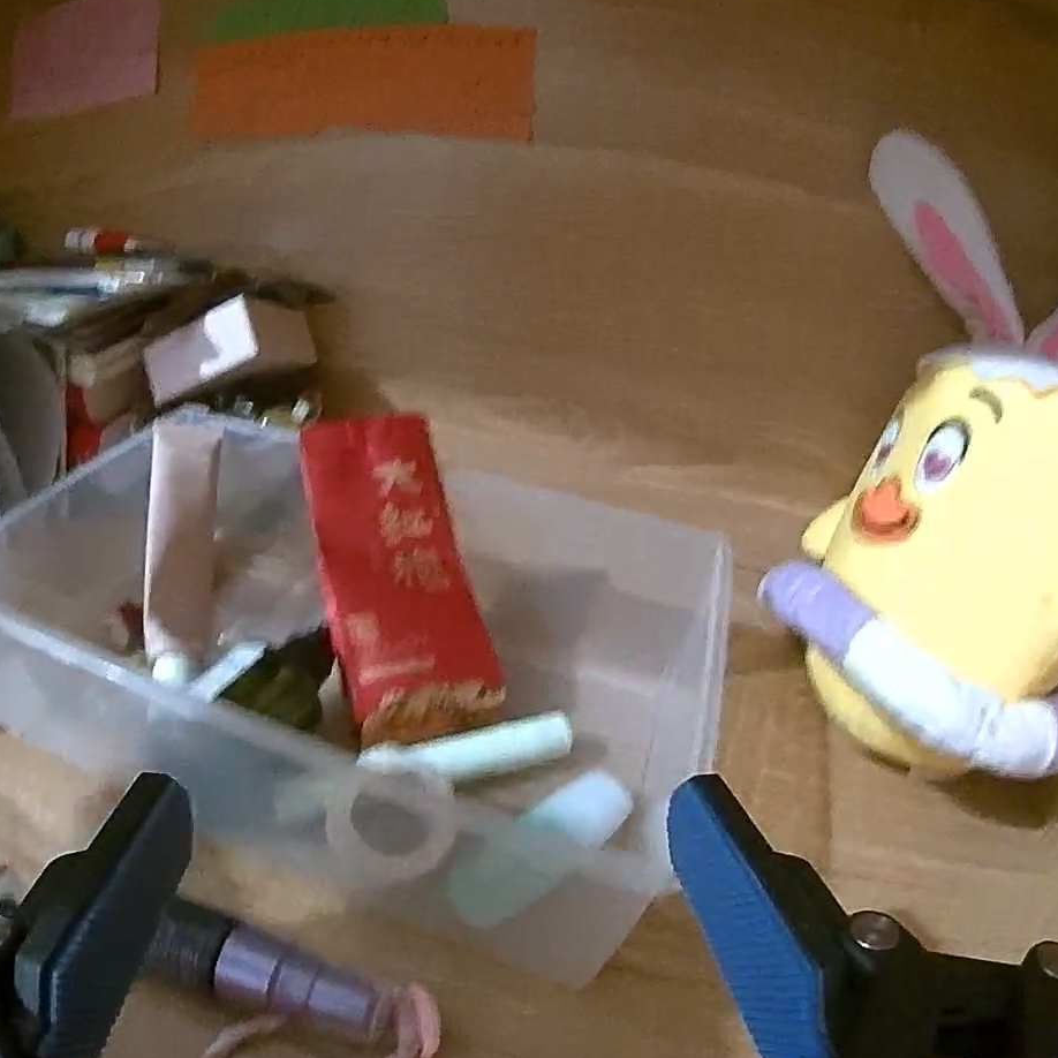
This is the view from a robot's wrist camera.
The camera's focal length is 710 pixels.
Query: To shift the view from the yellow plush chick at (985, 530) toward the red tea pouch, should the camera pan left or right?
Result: left
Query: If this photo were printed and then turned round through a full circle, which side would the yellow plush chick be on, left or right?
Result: right
